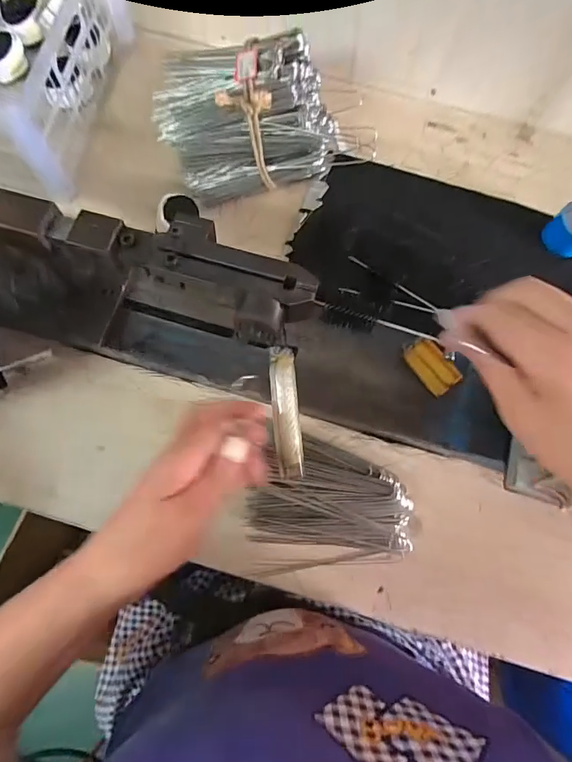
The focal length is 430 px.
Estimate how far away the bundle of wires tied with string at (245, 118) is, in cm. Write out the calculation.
Edge pixels: (158, 139), (320, 97)
Actual size ≈ 17.7 cm
Size in pixels = √((320 − 158)² + (139 − 97)²) = 167 px
Distance from the camera = focal length × actual size / size in pixels = 430 × 17.7 / 167 = 45.6 cm
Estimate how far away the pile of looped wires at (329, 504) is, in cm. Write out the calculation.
Edge pixels: (246, 506), (413, 506)
Actual size ≈ 15.4 cm
Size in pixels = 413 − 246 = 167 px
Distance from the camera = focal length × actual size / size in pixels = 430 × 15.4 / 167 = 39.7 cm
